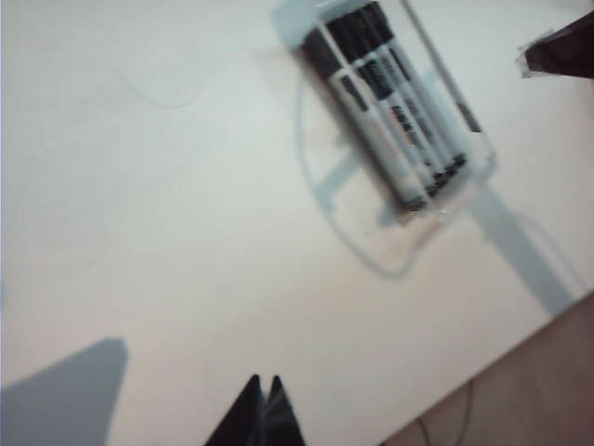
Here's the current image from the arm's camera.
(1) Which of the two, the point at 343,38 or the point at 203,65, is further from the camera?
Solution: I'd go with the point at 343,38.
(2) Which of the two, the point at 352,181 or the point at 488,131, is further from the camera?
Solution: I'd go with the point at 488,131.
(3) Which of the two, the point at 242,251 or the point at 326,177, is further from the camera?
Solution: I'd go with the point at 326,177.
